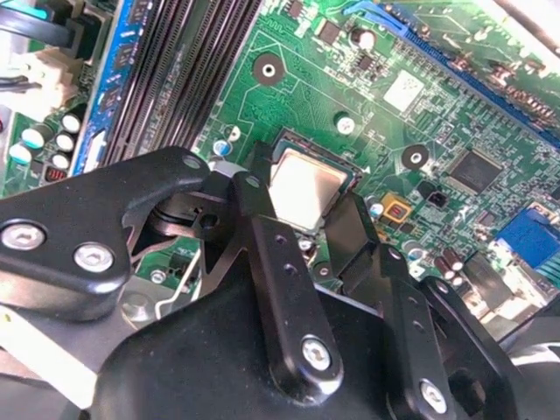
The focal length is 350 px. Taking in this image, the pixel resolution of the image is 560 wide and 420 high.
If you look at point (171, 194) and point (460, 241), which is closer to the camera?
point (171, 194)

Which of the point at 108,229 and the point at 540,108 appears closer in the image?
the point at 108,229

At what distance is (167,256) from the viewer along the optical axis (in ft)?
0.579

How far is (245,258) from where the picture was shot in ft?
0.290

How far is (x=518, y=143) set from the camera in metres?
0.153

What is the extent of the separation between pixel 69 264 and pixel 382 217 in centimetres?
13.9

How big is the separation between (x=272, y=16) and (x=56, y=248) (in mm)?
104

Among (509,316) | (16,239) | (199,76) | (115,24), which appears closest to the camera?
(16,239)

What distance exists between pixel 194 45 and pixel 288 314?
0.334 feet

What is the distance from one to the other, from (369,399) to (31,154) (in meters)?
0.149

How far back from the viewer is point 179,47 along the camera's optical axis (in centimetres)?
12.5

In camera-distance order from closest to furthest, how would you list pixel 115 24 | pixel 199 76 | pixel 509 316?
1. pixel 115 24
2. pixel 199 76
3. pixel 509 316

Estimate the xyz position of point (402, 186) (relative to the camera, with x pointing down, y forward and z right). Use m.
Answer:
(-0.010, 0.162, 0.058)

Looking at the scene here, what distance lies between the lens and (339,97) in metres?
0.139

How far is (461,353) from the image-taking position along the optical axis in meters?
0.108

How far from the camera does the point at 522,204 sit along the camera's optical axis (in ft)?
0.557

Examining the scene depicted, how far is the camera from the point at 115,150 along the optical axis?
0.140 m

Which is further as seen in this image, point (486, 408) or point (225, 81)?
point (225, 81)

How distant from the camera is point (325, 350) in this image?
67 millimetres

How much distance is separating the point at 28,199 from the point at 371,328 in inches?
3.27

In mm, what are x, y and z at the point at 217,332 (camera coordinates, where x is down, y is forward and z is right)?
(24, 65, -12)

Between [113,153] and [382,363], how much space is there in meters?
0.125

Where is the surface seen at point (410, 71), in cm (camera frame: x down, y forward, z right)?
(-5.3, 13.5, 5.2)
